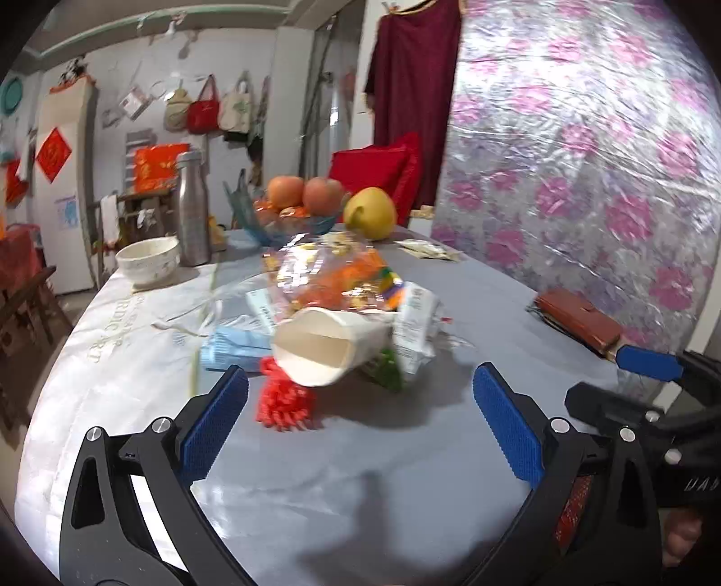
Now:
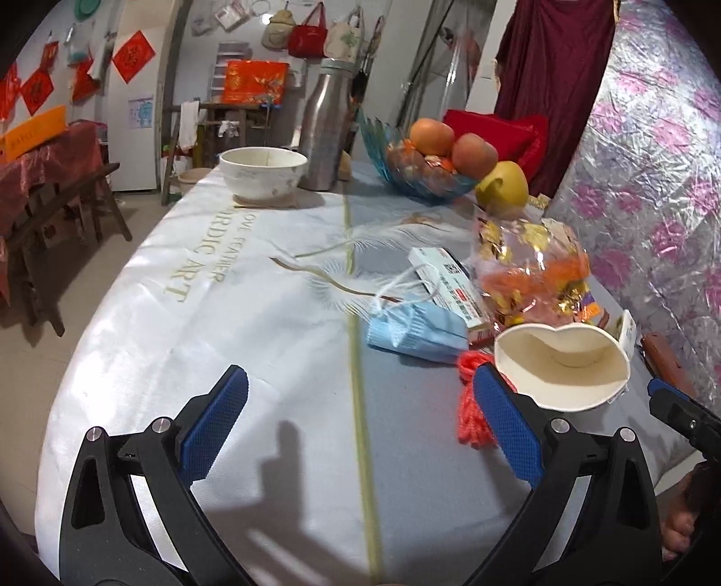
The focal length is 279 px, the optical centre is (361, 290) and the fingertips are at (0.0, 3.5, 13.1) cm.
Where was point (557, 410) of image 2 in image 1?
[318, 385]
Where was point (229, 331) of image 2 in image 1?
[122, 374]
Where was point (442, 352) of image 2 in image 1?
[252, 363]
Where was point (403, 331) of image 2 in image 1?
[213, 351]
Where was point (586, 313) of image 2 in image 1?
[393, 300]
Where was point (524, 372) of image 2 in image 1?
[308, 362]
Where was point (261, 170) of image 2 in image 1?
[142, 261]
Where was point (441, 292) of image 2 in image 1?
[261, 320]
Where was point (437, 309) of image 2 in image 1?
[240, 331]
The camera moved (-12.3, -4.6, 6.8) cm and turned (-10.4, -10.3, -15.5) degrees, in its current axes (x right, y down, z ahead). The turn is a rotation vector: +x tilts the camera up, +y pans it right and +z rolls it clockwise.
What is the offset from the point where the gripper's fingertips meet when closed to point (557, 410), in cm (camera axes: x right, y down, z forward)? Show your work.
Match in image 1: (318, 385)
Lens distortion: too large to triangulate
Depth ~ 12.3 cm
Right of the camera ~ 11.5 cm
Down from the camera ~ 7.0 cm
From the fingertips = (right, down, depth) - fingertips = (11.5, 7.0, 12.3) - (0.0, 3.5, 13.1) = (11.5, 3.5, -0.8) cm
Between the fingers? no
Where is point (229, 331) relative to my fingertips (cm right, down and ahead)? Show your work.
Match in image 1: (122, 374)
Lens distortion: too large to triangulate
Depth ~ 17.9 cm
Right of the camera ~ -9.2 cm
Down from the camera ~ 2.9 cm
From the fingertips = (right, down, depth) - fingertips = (-9.2, 2.9, 17.9) - (0.0, 3.5, 13.1) = (-9.2, -0.6, 4.8) cm
Between the fingers? no
